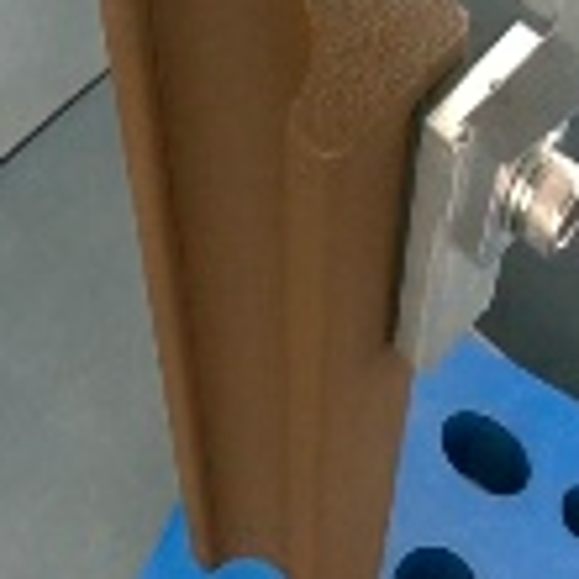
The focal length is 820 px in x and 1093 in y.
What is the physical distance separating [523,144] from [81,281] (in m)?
0.43

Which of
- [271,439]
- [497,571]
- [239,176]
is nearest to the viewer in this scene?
[239,176]

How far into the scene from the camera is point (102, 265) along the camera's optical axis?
1.690 ft

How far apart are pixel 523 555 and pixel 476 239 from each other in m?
0.30

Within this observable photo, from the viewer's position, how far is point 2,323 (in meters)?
0.49

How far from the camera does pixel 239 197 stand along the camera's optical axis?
143 mm

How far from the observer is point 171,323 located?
166 millimetres

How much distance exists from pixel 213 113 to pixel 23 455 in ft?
1.18

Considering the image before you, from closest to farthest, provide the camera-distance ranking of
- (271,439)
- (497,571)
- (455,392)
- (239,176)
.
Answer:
(239,176), (271,439), (497,571), (455,392)

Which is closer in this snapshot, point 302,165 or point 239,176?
point 302,165

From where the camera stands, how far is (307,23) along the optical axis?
112mm

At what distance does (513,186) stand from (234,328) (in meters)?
0.07

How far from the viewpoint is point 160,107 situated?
0.14 m

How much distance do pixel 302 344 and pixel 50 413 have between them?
37.1cm

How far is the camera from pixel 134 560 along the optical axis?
0.43 meters

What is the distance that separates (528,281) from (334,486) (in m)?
0.34

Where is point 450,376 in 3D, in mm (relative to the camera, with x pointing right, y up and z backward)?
(83, -34, -424)

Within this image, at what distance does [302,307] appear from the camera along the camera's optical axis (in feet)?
0.39

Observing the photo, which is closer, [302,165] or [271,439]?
[302,165]

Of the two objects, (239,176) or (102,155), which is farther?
(102,155)

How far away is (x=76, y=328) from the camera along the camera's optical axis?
1.618ft

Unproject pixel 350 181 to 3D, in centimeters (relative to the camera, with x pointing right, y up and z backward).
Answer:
(0.8, 1.0, -10.4)

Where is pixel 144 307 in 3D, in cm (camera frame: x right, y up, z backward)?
(-8.8, -0.9, -50.2)
